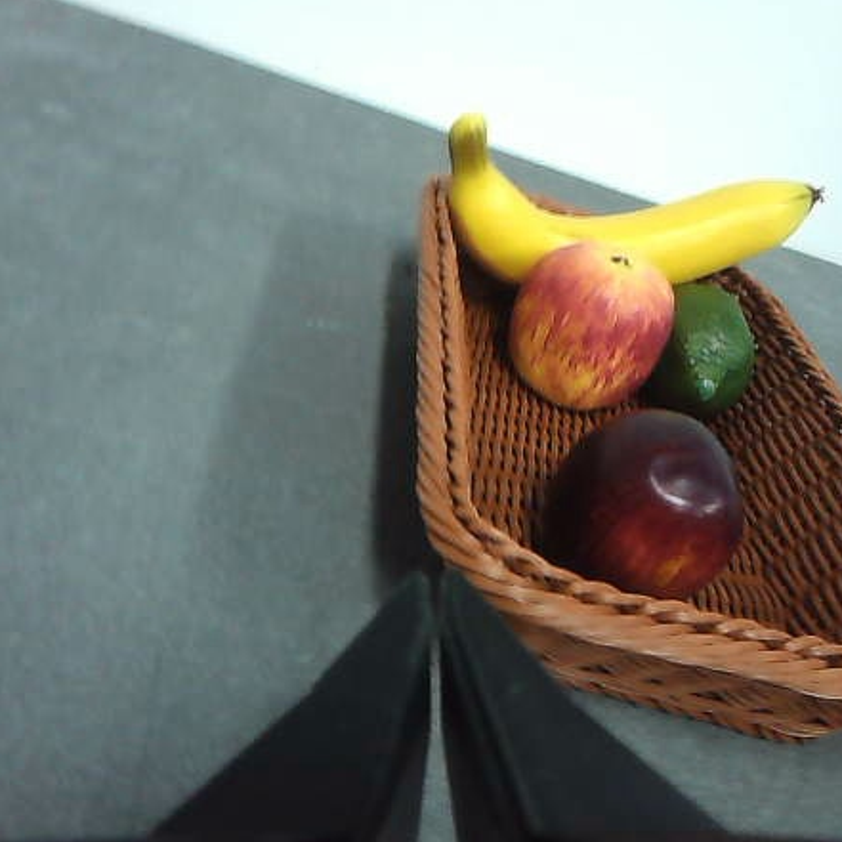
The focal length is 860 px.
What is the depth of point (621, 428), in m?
0.299
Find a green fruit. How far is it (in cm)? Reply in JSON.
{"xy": [703, 369], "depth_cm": 39.4}
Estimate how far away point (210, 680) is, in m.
0.236
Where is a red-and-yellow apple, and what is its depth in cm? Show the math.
Pixel: (589, 329)
Edges: (553, 402), (622, 251)
Size in pixels = sqrt((622 - 553)^2 + (402 - 251)^2) = 166 px
True size: about 7.3 cm
Depth = focal length * true size / size in pixels = 860 * 7.3 / 166 = 37.8 cm
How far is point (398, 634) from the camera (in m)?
0.101
